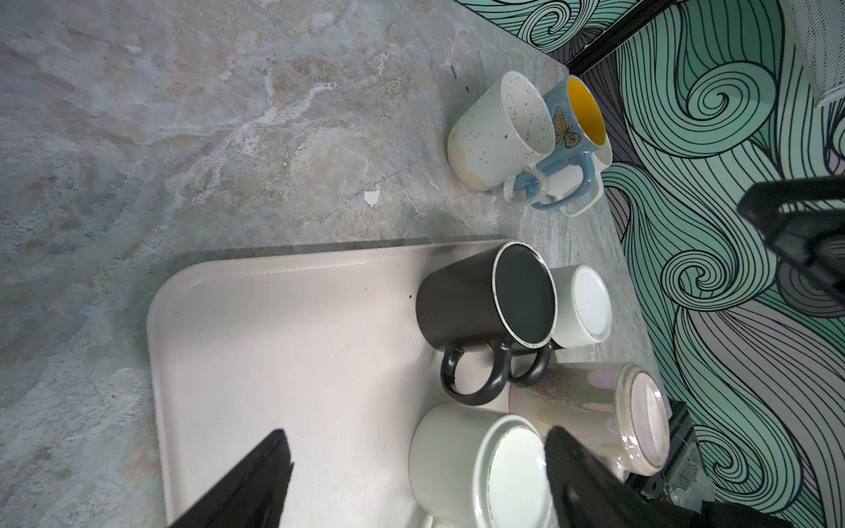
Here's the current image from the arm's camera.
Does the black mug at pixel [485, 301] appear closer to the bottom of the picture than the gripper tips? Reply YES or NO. NO.
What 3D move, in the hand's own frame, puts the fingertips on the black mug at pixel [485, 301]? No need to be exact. The hand-frame displacement from the fingertips to the black mug at pixel [485, 301] is 52 millimetres right, 26 millimetres down and 120 millimetres forward.
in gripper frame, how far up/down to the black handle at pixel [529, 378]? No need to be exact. For the arm to point straight at the black handle at pixel [529, 378], its up/down shift in the gripper's frame is 119 millimetres down.
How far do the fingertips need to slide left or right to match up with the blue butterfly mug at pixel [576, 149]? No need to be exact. The sideways correction needed to align the end effector with the blue butterfly mug at pixel [576, 149] is 190 millimetres right.
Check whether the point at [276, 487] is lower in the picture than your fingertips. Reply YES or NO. YES.
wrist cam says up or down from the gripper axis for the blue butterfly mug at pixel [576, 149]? To be aimed dead at the blue butterfly mug at pixel [576, 149], I should move in my camera view up.
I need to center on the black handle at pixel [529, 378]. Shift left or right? Relative to my fingers, the black handle at pixel [529, 378] is on my right.
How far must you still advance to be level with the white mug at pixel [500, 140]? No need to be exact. Moving straight along its axis, the tool tip reaches the level of the white mug at pixel [500, 140] after 259 millimetres.
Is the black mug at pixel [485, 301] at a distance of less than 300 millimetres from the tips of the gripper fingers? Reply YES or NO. YES
